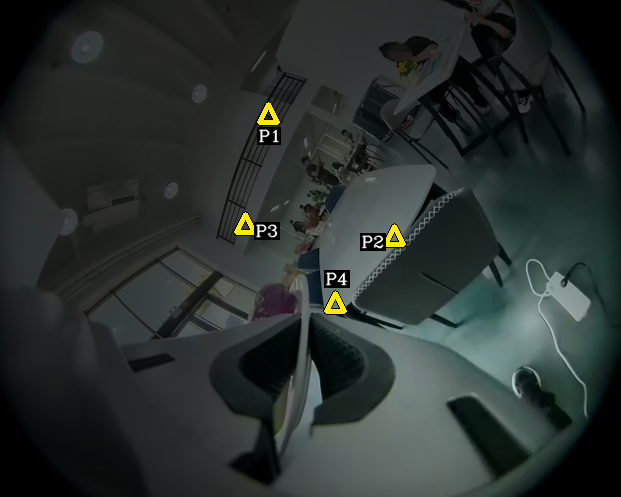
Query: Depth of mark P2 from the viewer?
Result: 0.39 m
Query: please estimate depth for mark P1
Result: 3.52 m
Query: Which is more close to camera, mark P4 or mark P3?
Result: mark P4
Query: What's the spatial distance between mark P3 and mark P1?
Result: 3.73 m
